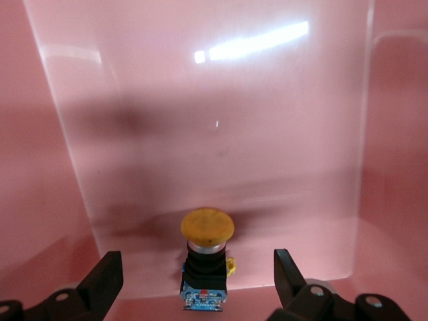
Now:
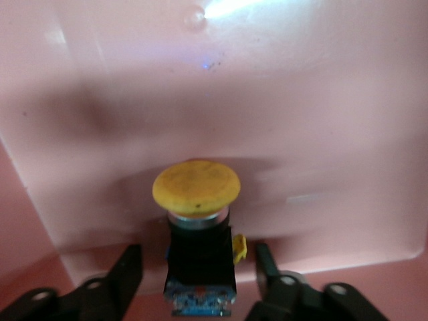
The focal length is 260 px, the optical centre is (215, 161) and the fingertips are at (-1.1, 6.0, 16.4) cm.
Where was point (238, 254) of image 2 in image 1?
[230, 270]
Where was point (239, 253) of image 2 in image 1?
[230, 270]
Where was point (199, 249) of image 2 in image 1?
[206, 266]
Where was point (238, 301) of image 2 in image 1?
[228, 302]
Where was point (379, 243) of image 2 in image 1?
[322, 267]
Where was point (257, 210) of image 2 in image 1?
[242, 241]
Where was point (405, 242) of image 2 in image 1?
[339, 267]
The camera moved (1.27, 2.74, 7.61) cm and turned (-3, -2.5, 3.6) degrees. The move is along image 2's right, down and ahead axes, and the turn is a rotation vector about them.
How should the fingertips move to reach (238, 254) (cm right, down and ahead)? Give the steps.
In image 1: (230, 270)
Lens distortion: small
Corrected for the turn = (230, 270) rotated by (3, 2.5, -3.6) degrees = (247, 253)
Disparity in x = 247 − 238 = 9 px, too small to triangulate
Estimated depth ≈ 14.6 cm
Right of the camera = (x − centre x) × depth / focal length = (238 − 215) × 14.6 / 260 = 1.3 cm
Down from the camera = (y − centre y) × depth / focal length = (254 − 161) × 14.6 / 260 = 5.2 cm
Offset = (right, down, depth) − fingertips = (1.3, 5.2, 14.6) − (-1.1, 6.0, 16.4) = (2.4, -0.8, -1.8) cm
If I closed now, would that point be between the fingertips? maybe
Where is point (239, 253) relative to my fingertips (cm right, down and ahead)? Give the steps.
In image 1: (230, 270)
Lens distortion: small
Corrected for the turn = (230, 270) rotated by (3, 2.5, -3.6) degrees = (247, 253)
Disparity in x = 247 − 239 = 8 px, too small to triangulate
Estimated depth ≈ 14.6 cm
Right of the camera = (x − centre x) × depth / focal length = (239 − 215) × 14.6 / 260 = 1.3 cm
Down from the camera = (y − centre y) × depth / focal length = (253 − 161) × 14.6 / 260 = 5.2 cm
Offset = (right, down, depth) − fingertips = (1.3, 5.2, 14.6) − (-1.1, 6.0, 16.4) = (2.4, -0.8, -1.8) cm
If I closed now, would that point be between the fingertips? maybe
